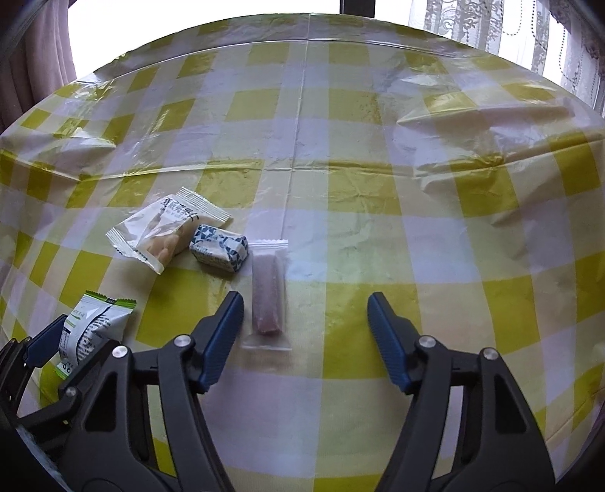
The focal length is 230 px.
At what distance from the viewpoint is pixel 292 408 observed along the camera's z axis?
8.9 centimetres

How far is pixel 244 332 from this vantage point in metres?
0.113

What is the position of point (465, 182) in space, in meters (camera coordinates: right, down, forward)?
(0.137, -0.045, 0.163)

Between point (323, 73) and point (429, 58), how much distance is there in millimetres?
172

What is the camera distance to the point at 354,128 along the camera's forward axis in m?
0.208

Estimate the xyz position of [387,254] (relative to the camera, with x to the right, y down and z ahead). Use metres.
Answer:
(0.052, 0.012, 0.144)

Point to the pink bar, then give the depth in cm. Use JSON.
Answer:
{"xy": [267, 299], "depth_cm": 11.6}

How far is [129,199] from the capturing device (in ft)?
0.590

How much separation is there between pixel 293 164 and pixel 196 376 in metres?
0.170

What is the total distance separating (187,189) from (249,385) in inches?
6.44

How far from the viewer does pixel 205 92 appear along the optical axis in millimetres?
238

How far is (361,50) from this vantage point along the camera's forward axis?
0.245 meters

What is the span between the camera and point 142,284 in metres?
0.128

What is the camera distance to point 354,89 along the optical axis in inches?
8.97

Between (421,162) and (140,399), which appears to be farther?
(421,162)

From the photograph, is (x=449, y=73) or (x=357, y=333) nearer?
(x=357, y=333)

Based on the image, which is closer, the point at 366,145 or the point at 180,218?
the point at 180,218
